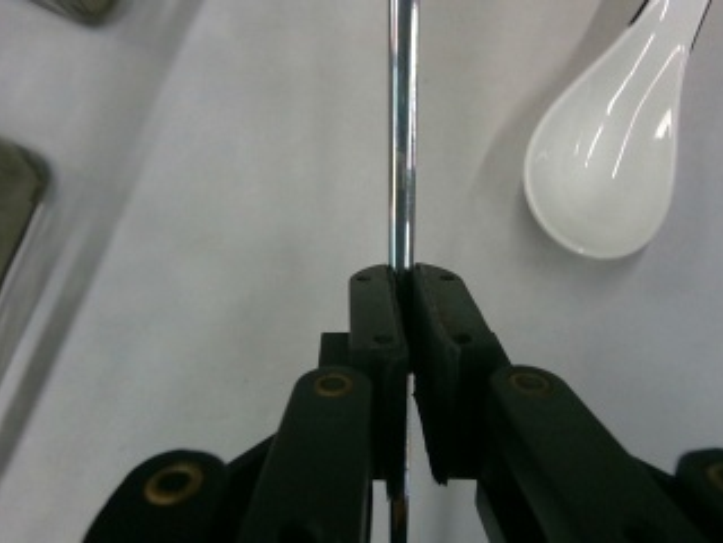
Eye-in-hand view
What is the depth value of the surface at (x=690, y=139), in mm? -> roughly 148mm
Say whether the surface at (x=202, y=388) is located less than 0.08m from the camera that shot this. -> no
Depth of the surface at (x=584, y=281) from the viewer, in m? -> roughly 0.148m
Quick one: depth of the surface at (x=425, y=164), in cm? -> roughly 15.2cm
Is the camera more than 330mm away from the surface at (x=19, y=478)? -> no
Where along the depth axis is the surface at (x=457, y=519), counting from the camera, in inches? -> roughly 5.7in
